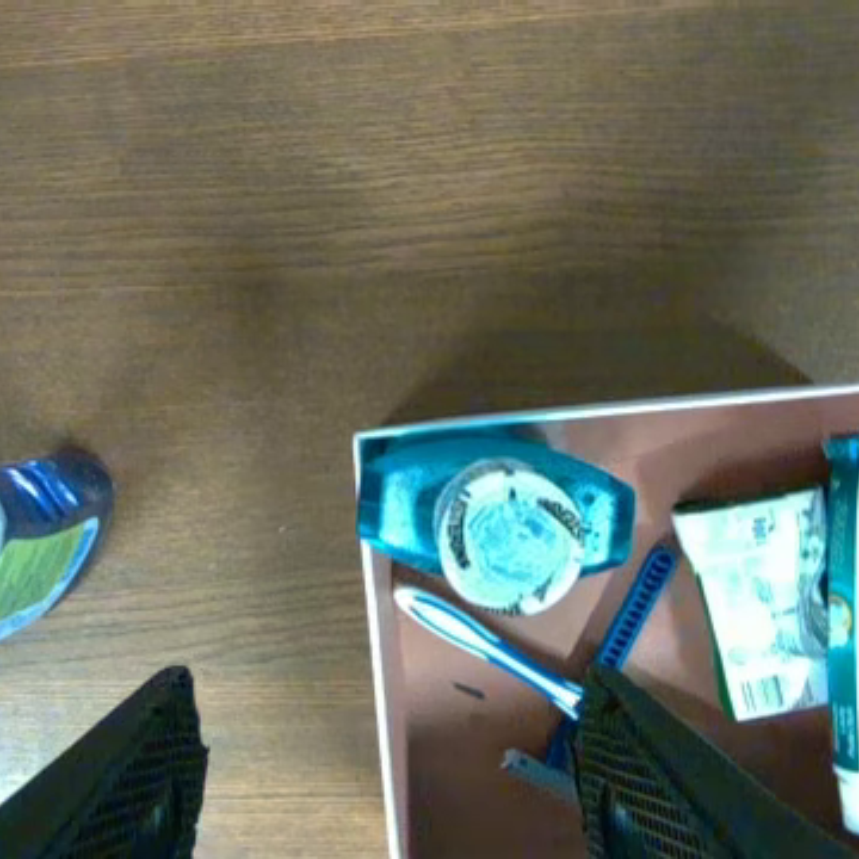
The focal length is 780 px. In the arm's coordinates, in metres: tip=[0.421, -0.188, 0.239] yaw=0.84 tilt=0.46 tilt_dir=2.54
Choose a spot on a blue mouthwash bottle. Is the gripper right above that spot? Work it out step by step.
Blue mouthwash bottle: at (497, 514)
Spot straight below the gripper: (417, 557)
Offset right in the image: about 0.019 m
Offset up in the image: about 0.016 m
Image right, in the arm's axes = (cos(yaw), sin(yaw)) = (cos(0.84), sin(0.84)) = (0.667, 0.745)
Image up, in the arm's axes = (-sin(yaw), cos(yaw)) = (-0.745, 0.667)
Move = offset right * image right + offset up * image up = 0.019 * (0.667, 0.745) + 0.016 * (-0.745, 0.667) = (0.001, 0.025) m
New position = tip + move = (0.421, -0.188) + (0.001, 0.025) = (0.422, -0.163) m
Distance to move = sqrt(0.001^2 + 0.025^2) = 0.025 m
Lined up (within 0.02 m)? 0.025 >= 0.02, so no
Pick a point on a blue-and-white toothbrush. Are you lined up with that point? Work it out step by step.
Blue-and-white toothbrush: at (437, 616)
Spot straight below the gripper: (417, 557)
Offset right in the image: about 0.005 m
Offset up in the image: about -0.043 m
Image right, in the arm's axes = (cos(yaw), sin(yaw)) = (cos(0.84), sin(0.84)) = (0.667, 0.745)
Image up, in the arm's axes = (-sin(yaw), cos(yaw)) = (-0.745, 0.667)
Move = offset right * image right + offset up * image up = 0.005 * (0.667, 0.745) + (-0.043) * (-0.745, 0.667) = (0.035, -0.025) m
New position = tip + move = (0.421, -0.188) + (0.035, -0.025) = (0.456, -0.213) m
Distance to move = sqrt(0.035^2 + (-0.025)^2) = 0.043 m
Lined up (within 0.02 m)? 0.043 >= 0.02, so no
